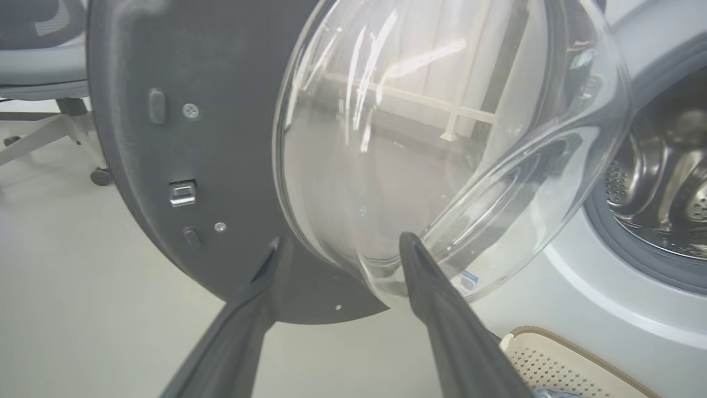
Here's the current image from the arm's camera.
Input: in the picture how much farther away the surface at [526, 306] is than the surface at [570, 267]
Use metres. A rough figure will do. Digits only.
Output: 0.08
Input: How far is the surface at [571, 296] from me, looking through this camera, in metres? A rough figure will do. Digits only.
Output: 0.44
Input: In this picture, how far from the camera is the surface at [154, 364], in metres? A rough figure will do. Digits only.
Output: 0.45
Input: Roughly how far is the surface at [570, 267] from the surface at [154, 364] in the actual scene, in metres? A rough figure will do. Digits only.
Output: 0.70
